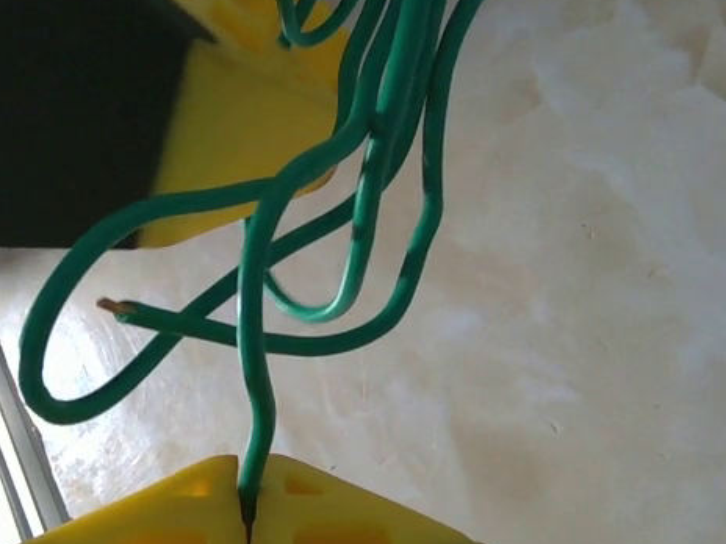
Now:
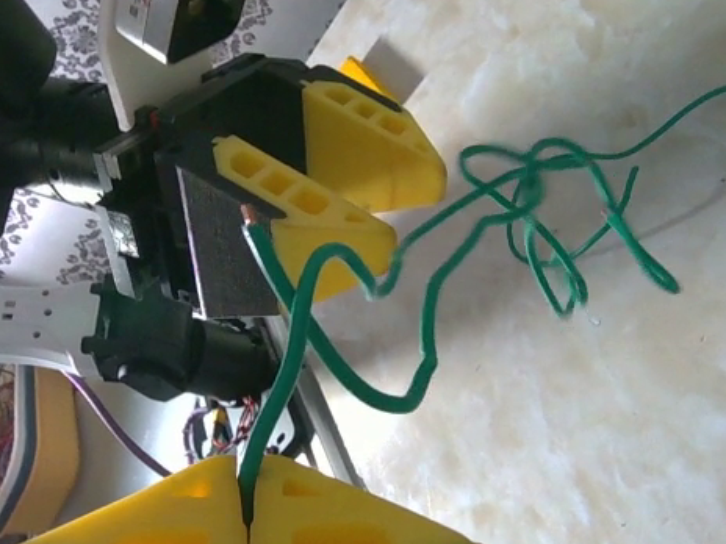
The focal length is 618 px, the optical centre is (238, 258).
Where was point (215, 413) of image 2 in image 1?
out of view
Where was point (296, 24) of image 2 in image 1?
out of view
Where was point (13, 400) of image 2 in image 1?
out of view
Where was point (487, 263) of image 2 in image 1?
hidden
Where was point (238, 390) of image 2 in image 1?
out of view
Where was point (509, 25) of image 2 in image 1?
out of view
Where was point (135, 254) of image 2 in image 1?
moved
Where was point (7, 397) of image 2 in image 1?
out of view
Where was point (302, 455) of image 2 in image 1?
out of view
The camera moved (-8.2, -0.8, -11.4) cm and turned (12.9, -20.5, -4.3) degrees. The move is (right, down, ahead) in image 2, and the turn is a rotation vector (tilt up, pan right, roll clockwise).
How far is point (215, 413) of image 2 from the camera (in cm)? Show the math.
In image 1: out of view, so can't triangulate
Depth by eye ~ 56.2 cm
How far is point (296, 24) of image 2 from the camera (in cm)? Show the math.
In image 1: out of view, so can't triangulate
Depth by eye ~ 69.7 cm
